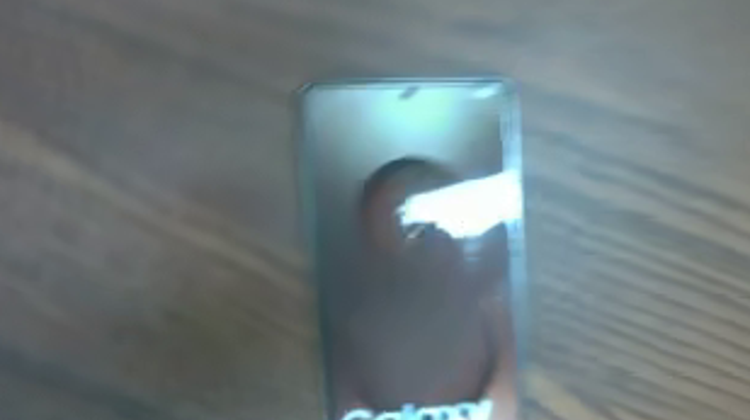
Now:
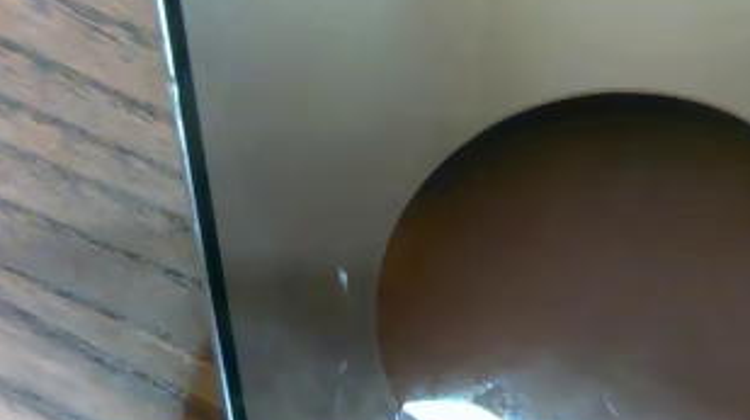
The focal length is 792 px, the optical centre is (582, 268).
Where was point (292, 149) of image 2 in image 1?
[333, 184]
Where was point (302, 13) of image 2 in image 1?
[337, 149]
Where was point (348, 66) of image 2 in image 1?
[348, 162]
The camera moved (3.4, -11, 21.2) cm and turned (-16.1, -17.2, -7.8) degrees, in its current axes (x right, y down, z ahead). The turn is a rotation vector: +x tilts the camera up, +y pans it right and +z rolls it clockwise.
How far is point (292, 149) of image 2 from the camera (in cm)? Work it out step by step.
Match in image 1: (333, 184)
Lens distortion: small
With the camera's turn undone = (333, 184) rotated by (16.1, 17.2, 7.8) degrees = (600, -64)
Parallax in x = 600 - 292 = 308 px
Pixels from centre = 600 - 582 = 18 px
Depth = (focal length * move right - pixels from centre * move ahead) / parallax = (792 * 3.4 - 18 * 21.2) / 308 = (2692.8 - 381.6) / 308 = 2311.2 / 308 = 7.5 cm
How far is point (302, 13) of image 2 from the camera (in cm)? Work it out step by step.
Match in image 1: (337, 149)
Lens distortion: small
With the camera's turn undone = (337, 149) rotated by (16.1, 17.2, 7.8) degrees = (607, -103)
Parallax in x = 607 - 302 = 305 px
Pixels from centre = 607 - 582 = 25 px
Depth = (focal length * move right - pixels from centre * move ahead) / parallax = (792 * 3.4 - 25 * 21.2) / 305 = (2692.8 - 530) / 305 = 2162.8 / 305 = 7.1 cm
